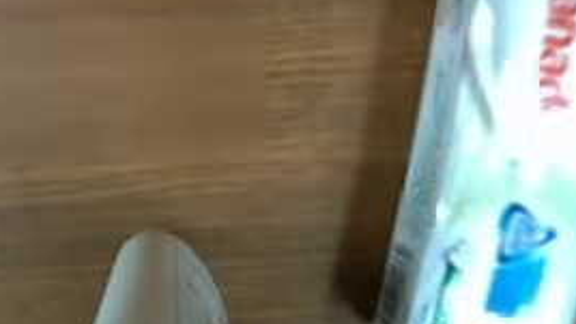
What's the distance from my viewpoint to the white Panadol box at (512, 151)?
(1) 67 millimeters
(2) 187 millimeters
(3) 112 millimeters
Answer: 2
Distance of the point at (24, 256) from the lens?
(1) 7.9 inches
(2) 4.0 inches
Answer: 1
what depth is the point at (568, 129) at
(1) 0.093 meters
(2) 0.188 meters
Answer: 2
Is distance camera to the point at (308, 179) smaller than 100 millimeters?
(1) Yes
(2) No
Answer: 2
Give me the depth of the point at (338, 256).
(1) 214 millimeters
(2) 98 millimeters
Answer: 1
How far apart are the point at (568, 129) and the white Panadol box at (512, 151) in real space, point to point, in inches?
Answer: 0.6 inches.
